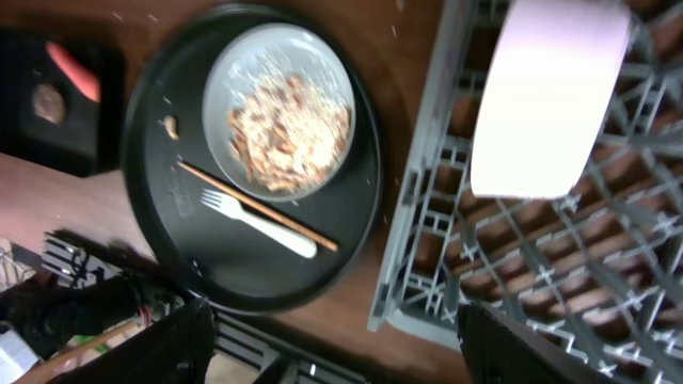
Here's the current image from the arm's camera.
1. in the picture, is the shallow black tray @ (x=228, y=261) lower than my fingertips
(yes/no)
no
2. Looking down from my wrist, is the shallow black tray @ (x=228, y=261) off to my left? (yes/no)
yes
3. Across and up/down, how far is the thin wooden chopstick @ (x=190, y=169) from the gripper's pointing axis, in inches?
7.7 inches to the left and 3.5 inches down
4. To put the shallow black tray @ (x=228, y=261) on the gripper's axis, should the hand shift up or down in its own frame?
down
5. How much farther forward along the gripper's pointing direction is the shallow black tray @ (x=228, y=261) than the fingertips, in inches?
11.7 inches
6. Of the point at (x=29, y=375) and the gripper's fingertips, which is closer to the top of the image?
the gripper's fingertips
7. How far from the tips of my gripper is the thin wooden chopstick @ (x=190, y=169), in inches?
16.1 inches
